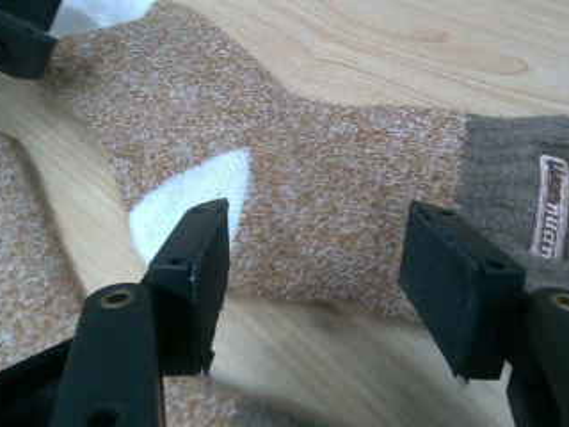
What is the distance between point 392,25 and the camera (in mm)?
209

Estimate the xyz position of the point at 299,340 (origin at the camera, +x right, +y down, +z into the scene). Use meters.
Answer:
(0.006, 0.046, 0.141)

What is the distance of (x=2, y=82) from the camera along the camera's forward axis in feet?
0.776

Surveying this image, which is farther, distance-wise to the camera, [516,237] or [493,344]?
[516,237]

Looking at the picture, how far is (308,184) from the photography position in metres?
0.166

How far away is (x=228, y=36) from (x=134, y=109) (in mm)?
68

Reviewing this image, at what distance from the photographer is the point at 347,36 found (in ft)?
0.689

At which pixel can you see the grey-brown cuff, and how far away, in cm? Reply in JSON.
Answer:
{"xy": [557, 178], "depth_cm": 15.0}

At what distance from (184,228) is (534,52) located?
0.630ft

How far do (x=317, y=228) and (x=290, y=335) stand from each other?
0.042 m

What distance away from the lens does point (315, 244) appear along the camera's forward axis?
0.150 metres

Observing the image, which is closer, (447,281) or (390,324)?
(447,281)

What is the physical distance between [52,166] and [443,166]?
7.48 inches

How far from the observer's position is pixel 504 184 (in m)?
0.145

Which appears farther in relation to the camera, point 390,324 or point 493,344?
point 390,324

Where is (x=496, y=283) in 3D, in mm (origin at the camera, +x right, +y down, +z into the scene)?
(38, 13, 70)

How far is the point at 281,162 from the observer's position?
0.571 ft

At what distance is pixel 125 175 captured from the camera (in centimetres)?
18.1
